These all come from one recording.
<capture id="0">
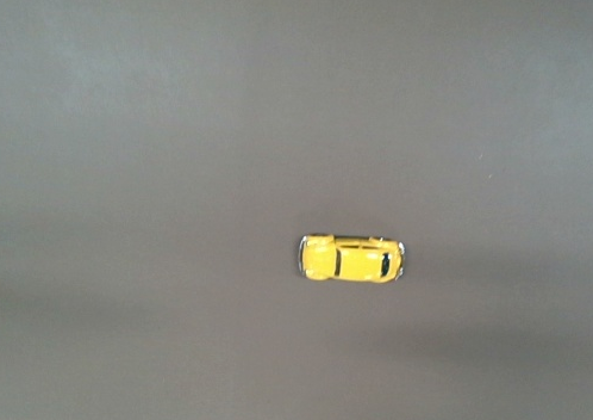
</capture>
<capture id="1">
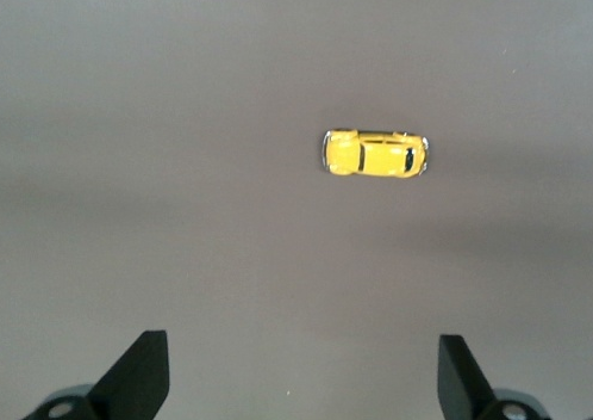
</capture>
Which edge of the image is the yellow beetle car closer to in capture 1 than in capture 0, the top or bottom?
top

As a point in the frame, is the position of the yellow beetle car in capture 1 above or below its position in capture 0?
above

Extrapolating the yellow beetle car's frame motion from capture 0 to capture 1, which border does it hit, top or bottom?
top

